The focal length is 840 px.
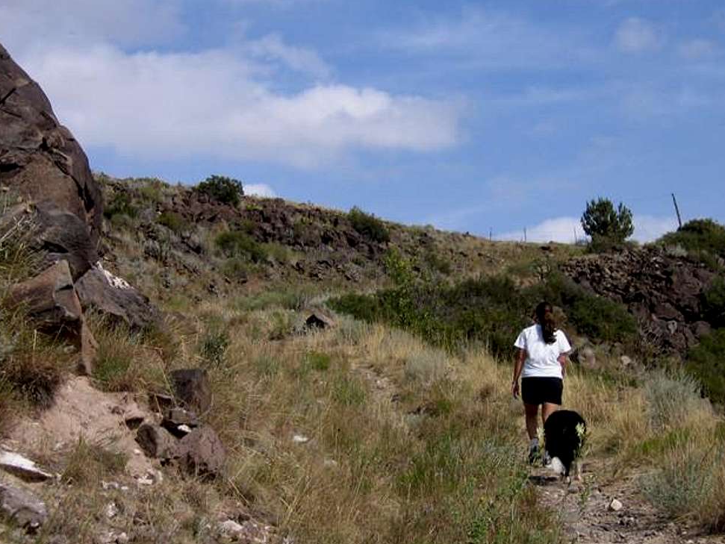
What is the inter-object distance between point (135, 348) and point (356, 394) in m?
3.38

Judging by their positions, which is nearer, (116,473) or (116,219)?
(116,473)

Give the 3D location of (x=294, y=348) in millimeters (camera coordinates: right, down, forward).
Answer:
(-1025, 1149, 12658)

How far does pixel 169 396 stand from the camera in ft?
19.2

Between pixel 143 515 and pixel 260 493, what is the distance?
39.9 inches

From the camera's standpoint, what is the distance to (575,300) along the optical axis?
20.1m

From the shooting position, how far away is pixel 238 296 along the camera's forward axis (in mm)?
26343

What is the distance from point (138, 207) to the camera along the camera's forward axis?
34.0 metres

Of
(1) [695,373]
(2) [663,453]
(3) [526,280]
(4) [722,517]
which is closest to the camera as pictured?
(4) [722,517]

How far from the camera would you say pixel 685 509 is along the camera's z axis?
6218mm

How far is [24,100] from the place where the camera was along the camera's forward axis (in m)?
7.46

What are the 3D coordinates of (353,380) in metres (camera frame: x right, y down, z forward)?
(-0.11, 1.29, 9.93)

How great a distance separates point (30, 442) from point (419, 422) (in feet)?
17.0

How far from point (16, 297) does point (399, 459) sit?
138 inches

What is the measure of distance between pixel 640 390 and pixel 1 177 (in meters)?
8.12

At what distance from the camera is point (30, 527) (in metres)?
3.85

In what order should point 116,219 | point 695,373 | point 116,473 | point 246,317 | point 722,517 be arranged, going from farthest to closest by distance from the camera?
point 116,219, point 246,317, point 695,373, point 722,517, point 116,473

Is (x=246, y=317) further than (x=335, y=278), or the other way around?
(x=335, y=278)

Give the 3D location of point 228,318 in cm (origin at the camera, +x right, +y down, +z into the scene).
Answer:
(-255, 88, 1593)

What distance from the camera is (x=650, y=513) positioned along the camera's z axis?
6.64 metres

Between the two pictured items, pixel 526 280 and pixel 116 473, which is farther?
pixel 526 280

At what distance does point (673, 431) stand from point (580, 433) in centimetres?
374

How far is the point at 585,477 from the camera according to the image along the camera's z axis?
7.83 metres
